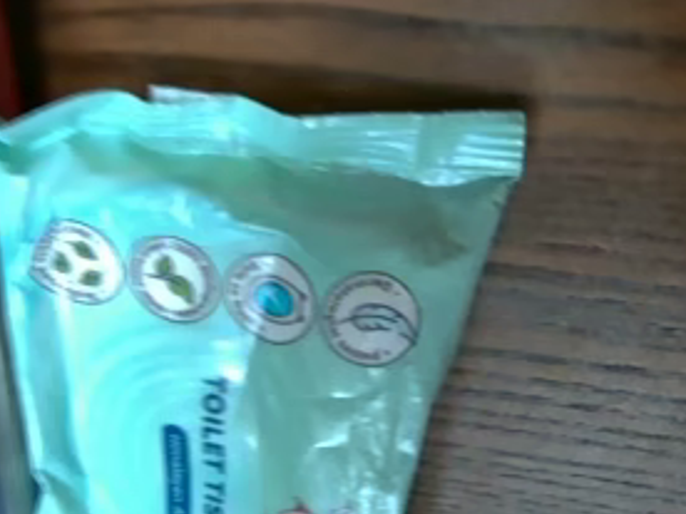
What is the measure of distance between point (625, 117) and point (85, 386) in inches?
3.81

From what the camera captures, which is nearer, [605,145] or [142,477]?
[605,145]

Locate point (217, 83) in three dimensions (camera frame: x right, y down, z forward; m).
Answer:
(-0.021, -0.029, 0.139)

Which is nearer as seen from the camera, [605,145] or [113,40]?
[605,145]

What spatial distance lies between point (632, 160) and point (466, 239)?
29 millimetres

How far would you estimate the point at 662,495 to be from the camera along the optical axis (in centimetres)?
14.1

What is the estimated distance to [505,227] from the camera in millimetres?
132

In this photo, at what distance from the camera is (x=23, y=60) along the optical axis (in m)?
0.150

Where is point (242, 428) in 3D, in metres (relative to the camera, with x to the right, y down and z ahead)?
(-0.016, 0.028, 0.131)

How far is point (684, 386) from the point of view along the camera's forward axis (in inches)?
5.19

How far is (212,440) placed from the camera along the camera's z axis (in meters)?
0.135

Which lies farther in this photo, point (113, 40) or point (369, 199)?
point (113, 40)

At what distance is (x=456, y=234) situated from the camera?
4.66 inches

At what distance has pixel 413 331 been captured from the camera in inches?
4.68

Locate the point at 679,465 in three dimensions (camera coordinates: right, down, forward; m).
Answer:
(0.060, 0.037, 0.138)

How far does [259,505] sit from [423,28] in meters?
0.082

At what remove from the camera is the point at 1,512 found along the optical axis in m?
0.140

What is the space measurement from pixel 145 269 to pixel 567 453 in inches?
3.18

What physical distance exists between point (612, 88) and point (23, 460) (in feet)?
0.381

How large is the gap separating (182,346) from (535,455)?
67 millimetres

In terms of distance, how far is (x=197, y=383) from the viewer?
0.429ft
